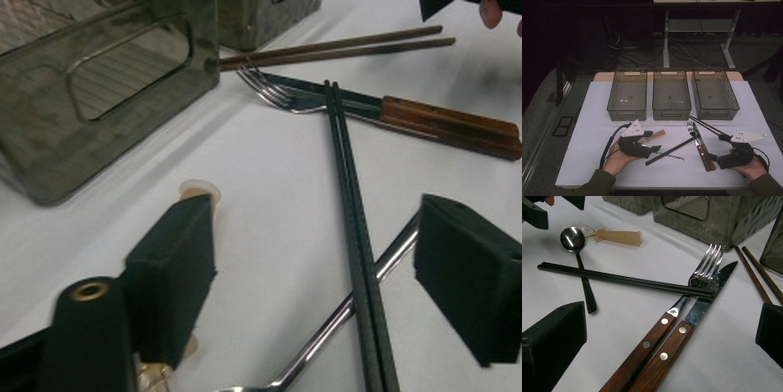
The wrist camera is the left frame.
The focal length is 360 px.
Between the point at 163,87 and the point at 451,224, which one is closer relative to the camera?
the point at 451,224

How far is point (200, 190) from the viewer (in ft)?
0.595

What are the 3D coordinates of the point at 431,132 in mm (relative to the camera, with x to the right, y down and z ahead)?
(116, -43, 234)

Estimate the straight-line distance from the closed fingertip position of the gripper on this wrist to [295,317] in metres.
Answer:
0.062

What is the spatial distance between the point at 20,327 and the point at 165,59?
0.202 m

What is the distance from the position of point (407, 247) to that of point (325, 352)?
0.071 m

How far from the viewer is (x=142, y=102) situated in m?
0.204

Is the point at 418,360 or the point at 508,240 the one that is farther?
the point at 418,360

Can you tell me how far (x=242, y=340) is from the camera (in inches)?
5.81

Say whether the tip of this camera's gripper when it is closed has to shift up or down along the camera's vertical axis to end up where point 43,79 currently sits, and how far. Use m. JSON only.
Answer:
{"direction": "up", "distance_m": 0.055}

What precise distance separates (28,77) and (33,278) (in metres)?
0.085

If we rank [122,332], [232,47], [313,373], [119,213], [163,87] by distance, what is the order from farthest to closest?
[232,47] → [163,87] → [119,213] → [313,373] → [122,332]

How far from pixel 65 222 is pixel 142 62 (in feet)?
0.461

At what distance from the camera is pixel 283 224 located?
0.187m

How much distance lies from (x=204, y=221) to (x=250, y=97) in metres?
0.184

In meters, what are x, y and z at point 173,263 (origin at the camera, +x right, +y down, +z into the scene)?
(-0.017, 0.013, 0.071)

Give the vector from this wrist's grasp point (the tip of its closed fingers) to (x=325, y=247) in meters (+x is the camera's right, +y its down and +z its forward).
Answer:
(0.016, 0.019, 0.066)

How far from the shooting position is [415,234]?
185 mm

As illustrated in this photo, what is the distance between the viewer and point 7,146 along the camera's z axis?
15.6cm

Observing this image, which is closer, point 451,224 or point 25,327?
point 451,224

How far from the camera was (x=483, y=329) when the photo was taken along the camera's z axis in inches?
2.73

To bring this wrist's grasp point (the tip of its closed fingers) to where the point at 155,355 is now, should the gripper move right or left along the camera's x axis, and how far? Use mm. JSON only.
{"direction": "left", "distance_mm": 38}

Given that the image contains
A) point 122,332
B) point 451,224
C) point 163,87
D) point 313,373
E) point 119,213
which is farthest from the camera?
point 163,87

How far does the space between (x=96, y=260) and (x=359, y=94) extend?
204mm

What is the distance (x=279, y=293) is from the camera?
0.162m

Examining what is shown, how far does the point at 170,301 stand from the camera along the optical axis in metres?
0.069

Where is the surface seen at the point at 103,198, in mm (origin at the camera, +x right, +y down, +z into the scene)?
(-82, 1, 192)
